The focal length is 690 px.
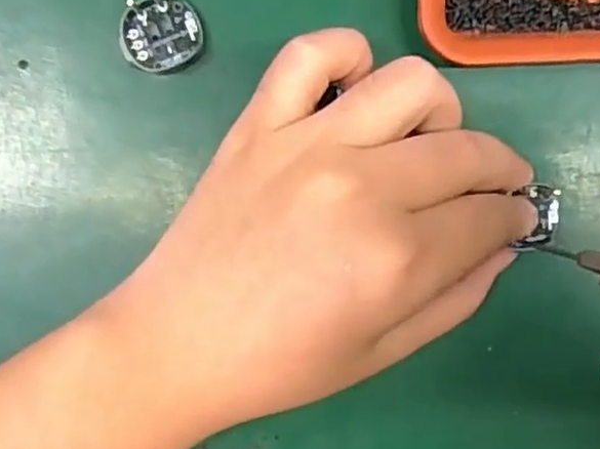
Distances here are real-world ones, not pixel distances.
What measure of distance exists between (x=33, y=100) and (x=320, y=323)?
5.71 inches

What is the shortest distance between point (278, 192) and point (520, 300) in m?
0.116

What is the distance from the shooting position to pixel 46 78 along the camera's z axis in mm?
257

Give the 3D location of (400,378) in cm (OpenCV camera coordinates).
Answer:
(4.0, 6.2, 27.3)

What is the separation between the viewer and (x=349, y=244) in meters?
0.185

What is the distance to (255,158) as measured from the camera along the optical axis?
212 millimetres

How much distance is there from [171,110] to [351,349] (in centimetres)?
11.6

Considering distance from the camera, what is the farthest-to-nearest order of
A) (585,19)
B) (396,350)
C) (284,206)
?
(585,19), (396,350), (284,206)

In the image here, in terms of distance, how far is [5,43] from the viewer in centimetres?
25.4

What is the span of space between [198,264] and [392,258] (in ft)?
0.197

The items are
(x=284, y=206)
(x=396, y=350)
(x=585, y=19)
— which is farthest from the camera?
(x=585, y=19)

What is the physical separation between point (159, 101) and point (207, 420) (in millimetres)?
119

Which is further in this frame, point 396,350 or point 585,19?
point 585,19

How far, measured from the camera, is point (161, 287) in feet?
0.694

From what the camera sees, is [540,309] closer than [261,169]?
No

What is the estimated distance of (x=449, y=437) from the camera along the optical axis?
27.5 centimetres

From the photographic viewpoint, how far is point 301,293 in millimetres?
189

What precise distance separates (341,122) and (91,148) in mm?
107

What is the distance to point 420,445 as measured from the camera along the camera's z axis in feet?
0.908

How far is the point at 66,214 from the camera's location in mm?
259

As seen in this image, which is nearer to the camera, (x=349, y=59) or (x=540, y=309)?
(x=349, y=59)

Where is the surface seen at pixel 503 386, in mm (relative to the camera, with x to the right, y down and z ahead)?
(80, 64, 270)

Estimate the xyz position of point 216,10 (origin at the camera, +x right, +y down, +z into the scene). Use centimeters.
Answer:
(-3.1, -7.8, 25.7)
